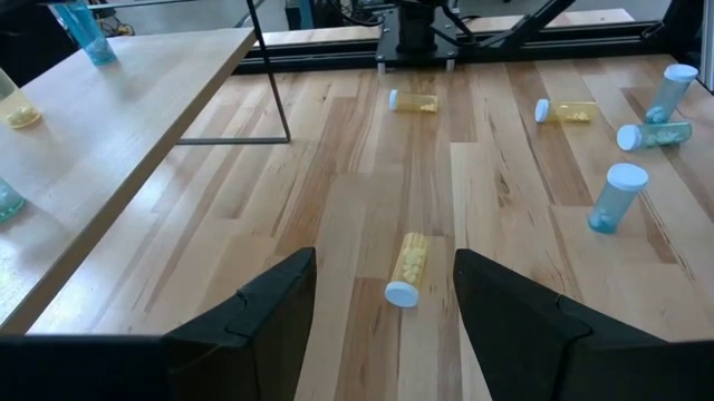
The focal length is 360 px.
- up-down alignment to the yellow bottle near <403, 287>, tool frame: down: 102 millimeters
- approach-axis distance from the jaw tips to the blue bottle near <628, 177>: 172 millimeters
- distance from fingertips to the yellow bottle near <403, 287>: 178 millimeters
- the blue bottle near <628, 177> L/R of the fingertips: right
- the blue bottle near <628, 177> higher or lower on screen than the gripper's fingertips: higher
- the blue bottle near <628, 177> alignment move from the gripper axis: right: 198 millimeters; down: 20 millimeters
